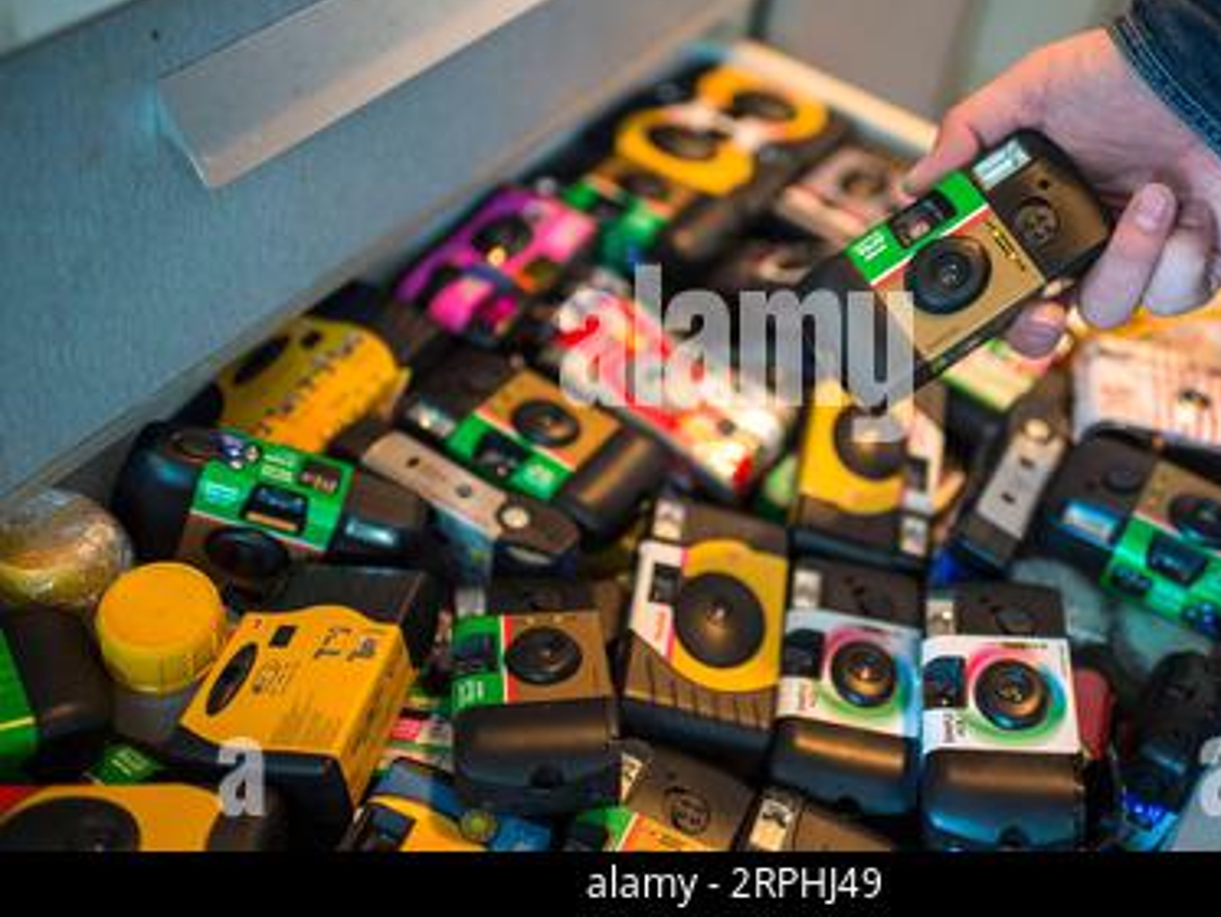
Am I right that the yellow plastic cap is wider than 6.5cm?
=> no
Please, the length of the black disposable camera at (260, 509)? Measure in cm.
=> 11.4cm
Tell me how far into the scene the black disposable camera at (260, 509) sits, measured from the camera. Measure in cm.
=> 75.6cm
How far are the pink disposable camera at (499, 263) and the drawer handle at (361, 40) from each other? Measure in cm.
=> 15.8cm
